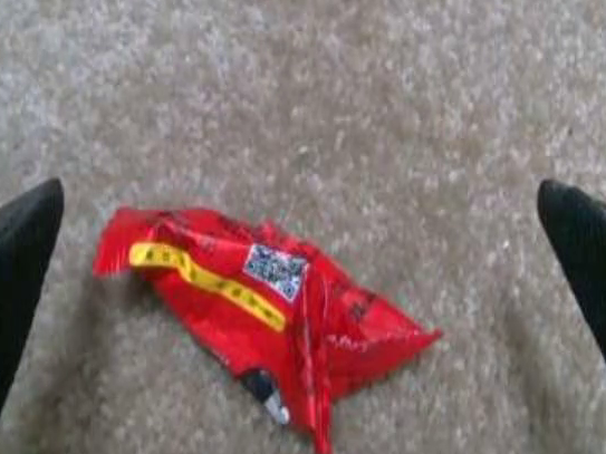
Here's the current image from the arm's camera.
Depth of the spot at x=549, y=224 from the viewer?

approximately 0.126 m

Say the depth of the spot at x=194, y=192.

approximately 0.154 m

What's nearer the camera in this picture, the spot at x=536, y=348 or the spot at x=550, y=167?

the spot at x=536, y=348

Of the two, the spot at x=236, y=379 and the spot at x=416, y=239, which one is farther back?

the spot at x=416, y=239

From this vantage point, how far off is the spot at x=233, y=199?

approximately 0.156 m

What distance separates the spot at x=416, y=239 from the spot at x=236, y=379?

approximately 0.062 m

